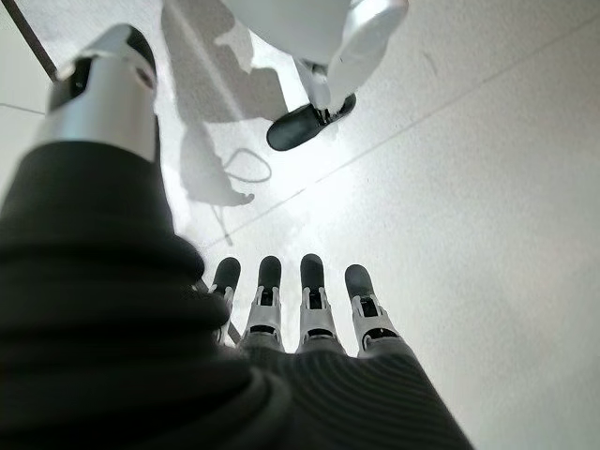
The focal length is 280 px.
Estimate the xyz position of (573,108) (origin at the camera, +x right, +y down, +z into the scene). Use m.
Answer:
(0.496, -0.199, 0.450)

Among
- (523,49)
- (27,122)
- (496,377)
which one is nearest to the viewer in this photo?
(27,122)

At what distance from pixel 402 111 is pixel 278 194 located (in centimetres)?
24.9

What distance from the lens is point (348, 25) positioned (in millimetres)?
189

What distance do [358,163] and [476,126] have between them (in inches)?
7.93

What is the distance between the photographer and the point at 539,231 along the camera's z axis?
493mm

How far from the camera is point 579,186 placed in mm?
474

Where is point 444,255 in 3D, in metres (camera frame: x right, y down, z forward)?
(0.309, 0.051, 0.509)

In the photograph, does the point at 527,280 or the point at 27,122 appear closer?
the point at 27,122

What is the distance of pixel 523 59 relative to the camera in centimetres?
44.0

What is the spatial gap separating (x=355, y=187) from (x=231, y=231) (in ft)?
0.786

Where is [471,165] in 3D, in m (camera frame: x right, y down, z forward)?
(0.335, -0.106, 0.478)

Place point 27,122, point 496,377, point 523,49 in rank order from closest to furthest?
point 27,122 → point 523,49 → point 496,377

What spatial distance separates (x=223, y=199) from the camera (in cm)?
50.8

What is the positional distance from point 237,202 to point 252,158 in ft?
0.273

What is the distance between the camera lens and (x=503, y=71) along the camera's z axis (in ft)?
1.463

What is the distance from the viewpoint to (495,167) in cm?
47.7

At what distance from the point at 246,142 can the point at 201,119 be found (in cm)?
8.6

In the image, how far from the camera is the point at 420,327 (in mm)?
536

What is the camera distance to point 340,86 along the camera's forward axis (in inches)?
11.42

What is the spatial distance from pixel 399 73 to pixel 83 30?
523mm

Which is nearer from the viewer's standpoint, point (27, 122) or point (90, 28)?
point (27, 122)
